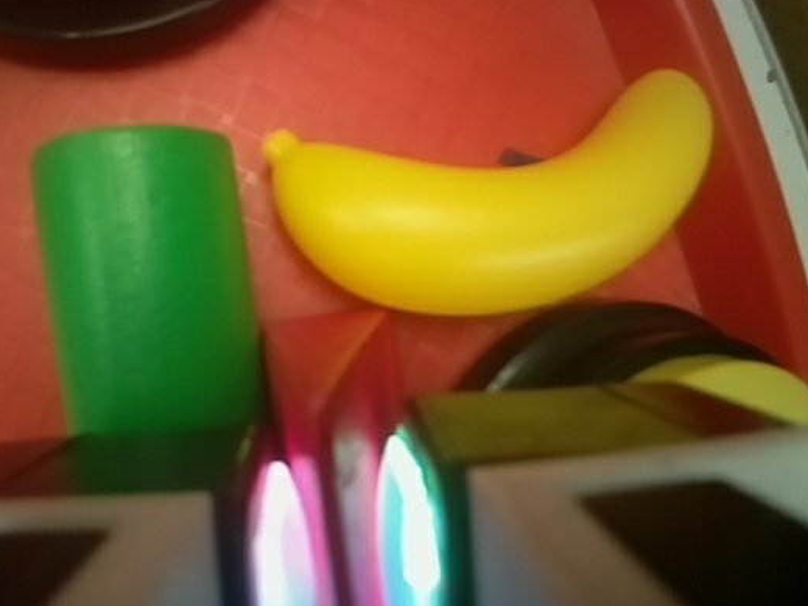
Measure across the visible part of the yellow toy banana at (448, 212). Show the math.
True span: about 7.7 cm
Edges: (291, 237), (705, 172)
Span in the image = sqrt((705 - 291)^2 + (237 - 172)^2) = 419 px
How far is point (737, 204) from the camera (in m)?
0.10
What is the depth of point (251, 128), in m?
0.10
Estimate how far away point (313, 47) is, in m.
0.10
